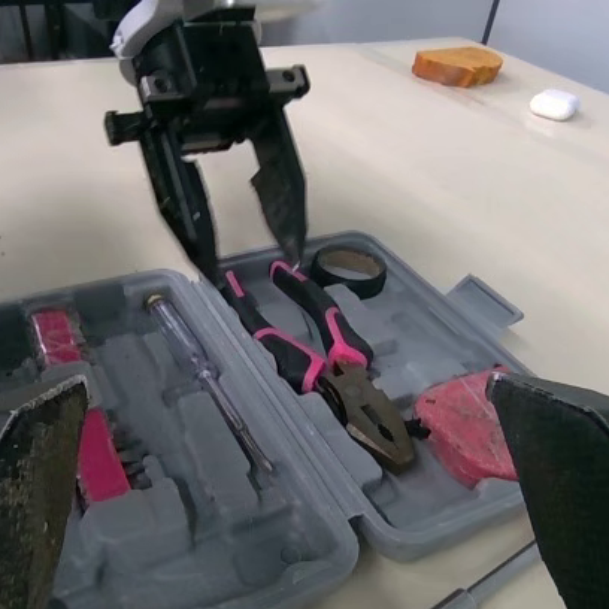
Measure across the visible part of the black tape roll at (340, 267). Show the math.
True size ≈ 4.4 cm
Edges: (313, 259), (384, 281)
Size in pixels = √((384 - 313)² + (281 - 259)²) = 74 px
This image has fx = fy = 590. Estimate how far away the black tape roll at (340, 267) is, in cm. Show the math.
Distance = focal length × true size / size in pixels = 590 × 4.4 / 74 = 35.1 cm
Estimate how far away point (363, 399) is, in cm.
26.6
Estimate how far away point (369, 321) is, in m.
0.312
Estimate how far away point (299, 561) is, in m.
0.208
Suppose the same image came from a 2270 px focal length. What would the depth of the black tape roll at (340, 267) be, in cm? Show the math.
Distance = focal length × true size / size in pixels = 2270 × 4.4 / 74 = 135.0 cm
